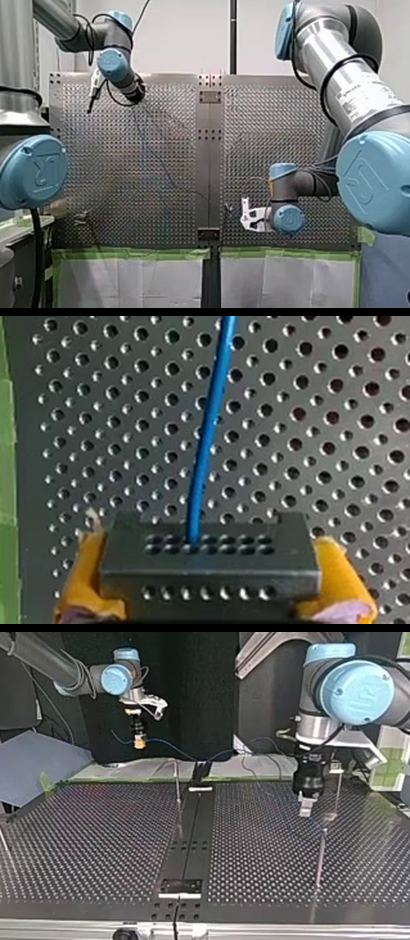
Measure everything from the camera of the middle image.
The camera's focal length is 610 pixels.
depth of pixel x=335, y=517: 396 mm
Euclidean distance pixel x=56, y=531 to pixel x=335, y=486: 209 mm
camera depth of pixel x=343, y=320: 347 mm
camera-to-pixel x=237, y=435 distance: 392 mm
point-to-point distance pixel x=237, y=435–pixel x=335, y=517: 82 mm
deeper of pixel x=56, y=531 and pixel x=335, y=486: pixel x=56, y=531
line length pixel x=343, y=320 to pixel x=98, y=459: 186 mm
